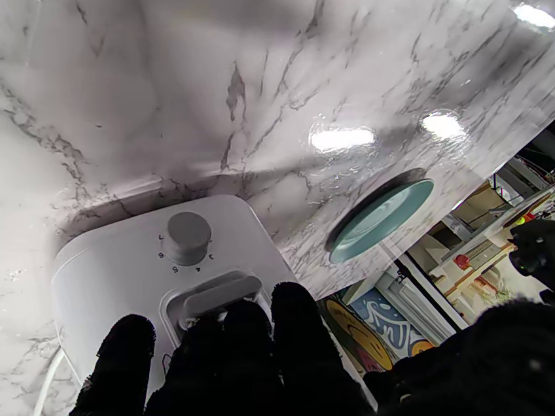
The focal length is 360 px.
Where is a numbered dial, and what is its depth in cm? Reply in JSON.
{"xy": [188, 237], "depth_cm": 19.2}
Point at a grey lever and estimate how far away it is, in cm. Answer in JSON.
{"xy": [219, 294], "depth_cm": 18.4}
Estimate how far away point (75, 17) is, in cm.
13.1
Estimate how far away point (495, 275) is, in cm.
245.7
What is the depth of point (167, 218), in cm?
21.7
